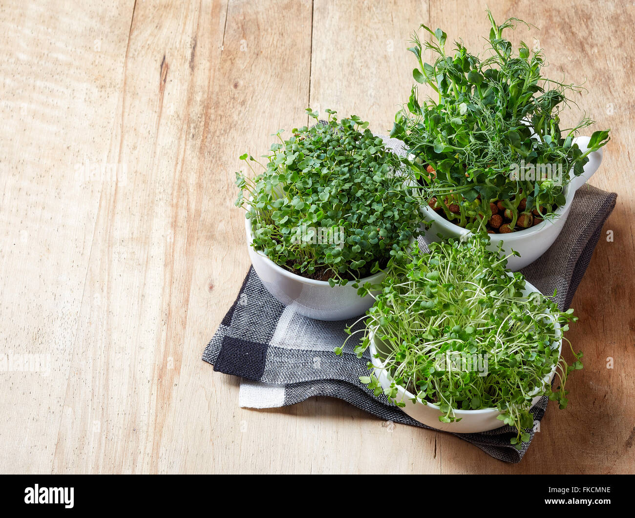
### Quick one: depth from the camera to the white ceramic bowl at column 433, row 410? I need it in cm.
around 58.0 cm

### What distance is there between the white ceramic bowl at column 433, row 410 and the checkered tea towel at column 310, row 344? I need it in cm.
around 11.8 cm

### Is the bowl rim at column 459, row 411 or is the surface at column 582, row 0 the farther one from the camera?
the surface at column 582, row 0

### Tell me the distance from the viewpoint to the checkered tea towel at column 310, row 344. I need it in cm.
around 66.4 cm

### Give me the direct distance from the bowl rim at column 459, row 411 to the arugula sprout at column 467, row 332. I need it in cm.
around 5.0 cm

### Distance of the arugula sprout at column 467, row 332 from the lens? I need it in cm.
around 56.4 cm

